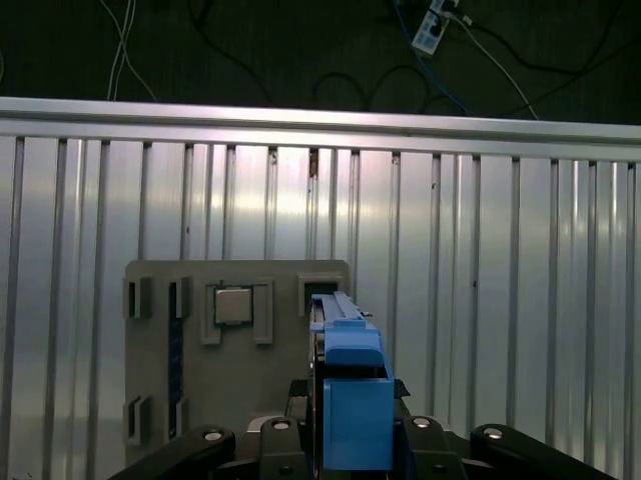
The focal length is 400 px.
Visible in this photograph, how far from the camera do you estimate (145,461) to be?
9.4 centimetres

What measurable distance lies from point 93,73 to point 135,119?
1052mm

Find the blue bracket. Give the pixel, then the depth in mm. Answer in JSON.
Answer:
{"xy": [351, 399], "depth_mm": 117}

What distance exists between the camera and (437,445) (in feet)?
0.331

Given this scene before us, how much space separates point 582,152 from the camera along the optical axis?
1.286 ft

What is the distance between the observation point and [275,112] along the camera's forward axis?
384 millimetres

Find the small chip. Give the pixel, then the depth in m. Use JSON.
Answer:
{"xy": [233, 304], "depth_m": 0.360}

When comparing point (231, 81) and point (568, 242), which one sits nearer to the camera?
point (568, 242)

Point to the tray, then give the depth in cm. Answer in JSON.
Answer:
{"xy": [160, 380], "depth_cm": 36.1}

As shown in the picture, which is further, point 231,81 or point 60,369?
point 231,81

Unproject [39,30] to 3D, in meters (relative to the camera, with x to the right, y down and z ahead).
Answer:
(-0.856, -0.659, 1.208)

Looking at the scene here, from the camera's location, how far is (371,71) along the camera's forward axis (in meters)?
1.232

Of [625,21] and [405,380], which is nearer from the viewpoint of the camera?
[405,380]

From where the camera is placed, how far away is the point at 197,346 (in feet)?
1.197

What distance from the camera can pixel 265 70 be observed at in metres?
1.215

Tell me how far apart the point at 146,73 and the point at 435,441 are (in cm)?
136.2

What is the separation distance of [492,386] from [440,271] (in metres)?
0.123

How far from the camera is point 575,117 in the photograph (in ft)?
4.193

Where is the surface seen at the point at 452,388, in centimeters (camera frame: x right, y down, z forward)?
(13.0, 13.9, 38.2)

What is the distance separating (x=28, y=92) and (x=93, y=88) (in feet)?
0.658
